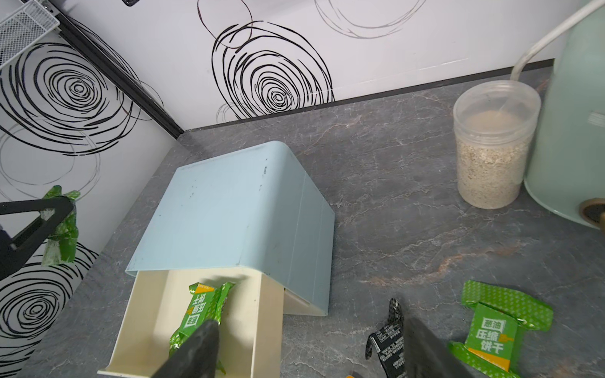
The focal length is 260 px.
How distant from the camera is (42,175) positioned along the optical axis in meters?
0.629

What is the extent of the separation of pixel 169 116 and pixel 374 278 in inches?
31.98

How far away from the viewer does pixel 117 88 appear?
753 mm

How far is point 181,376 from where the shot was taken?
0.070m

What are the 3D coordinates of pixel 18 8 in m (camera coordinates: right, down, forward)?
(-0.623, -0.372, 0.576)

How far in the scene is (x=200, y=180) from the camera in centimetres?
30.2

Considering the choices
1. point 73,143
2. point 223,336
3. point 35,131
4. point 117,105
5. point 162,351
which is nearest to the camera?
point 223,336

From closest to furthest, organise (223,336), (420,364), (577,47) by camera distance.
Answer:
(420,364), (577,47), (223,336)

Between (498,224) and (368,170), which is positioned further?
(368,170)

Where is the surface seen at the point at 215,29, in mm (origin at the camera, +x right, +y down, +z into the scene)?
(-190, -325, 558)

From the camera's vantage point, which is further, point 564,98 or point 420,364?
point 564,98

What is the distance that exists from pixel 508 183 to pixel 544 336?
5.19 inches

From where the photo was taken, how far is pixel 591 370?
0.201 metres

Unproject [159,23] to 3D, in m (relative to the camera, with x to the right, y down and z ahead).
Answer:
(-0.326, -0.354, 0.587)

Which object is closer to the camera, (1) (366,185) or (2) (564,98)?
(2) (564,98)

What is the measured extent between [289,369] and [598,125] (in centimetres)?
35.3

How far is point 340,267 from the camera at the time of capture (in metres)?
0.345

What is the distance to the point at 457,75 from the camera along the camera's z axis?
453 mm

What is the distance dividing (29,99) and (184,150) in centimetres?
33.4

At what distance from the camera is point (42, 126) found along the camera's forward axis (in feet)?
2.059

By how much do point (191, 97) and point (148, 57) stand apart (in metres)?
0.132

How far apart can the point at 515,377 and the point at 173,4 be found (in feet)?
2.470

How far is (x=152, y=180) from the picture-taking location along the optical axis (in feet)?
2.439
